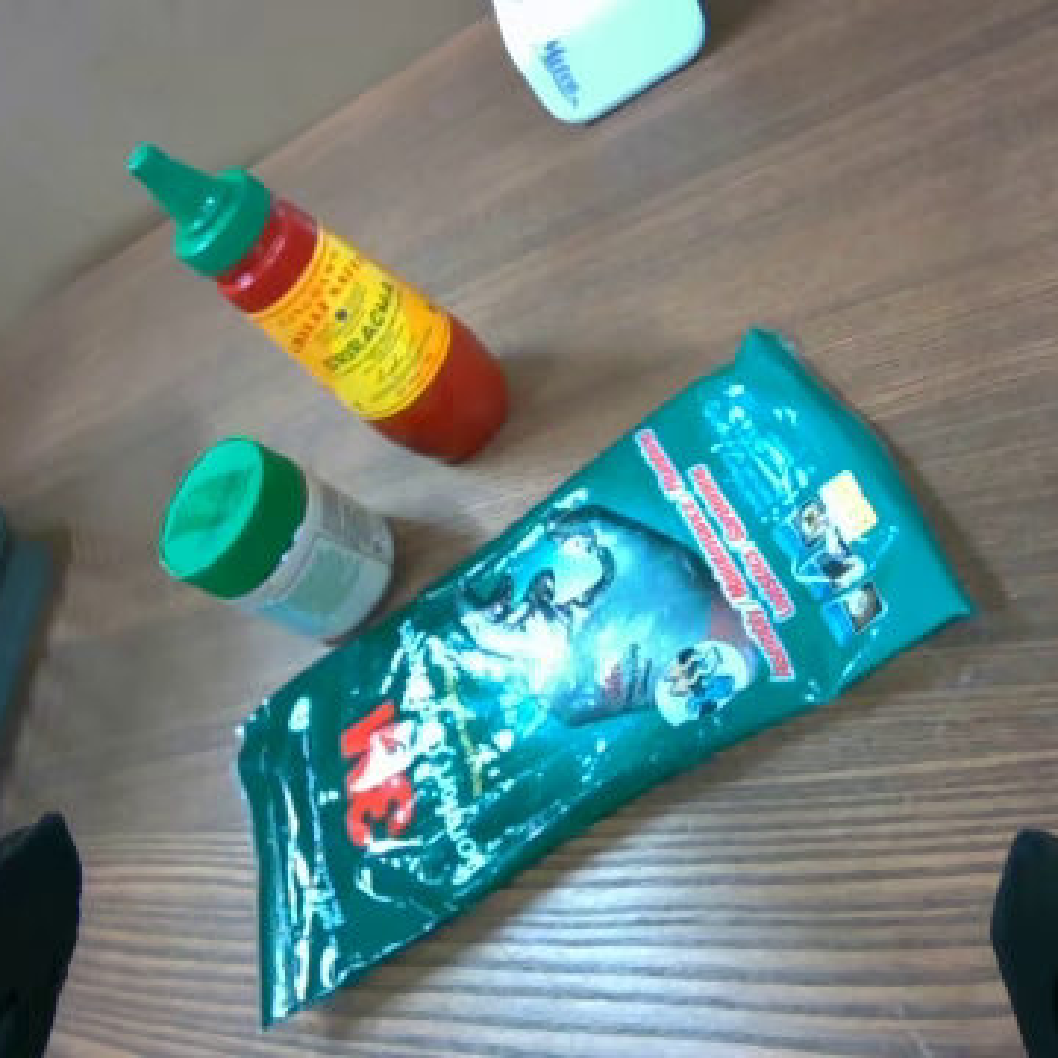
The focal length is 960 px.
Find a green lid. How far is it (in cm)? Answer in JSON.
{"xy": [236, 509], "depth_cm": 38.1}
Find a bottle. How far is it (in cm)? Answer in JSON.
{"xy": [407, 365], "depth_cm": 39.1}
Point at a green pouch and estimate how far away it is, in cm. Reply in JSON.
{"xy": [718, 574], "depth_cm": 32.1}
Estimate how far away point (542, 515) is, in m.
0.38
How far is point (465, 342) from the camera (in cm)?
41.6
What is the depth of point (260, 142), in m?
0.72
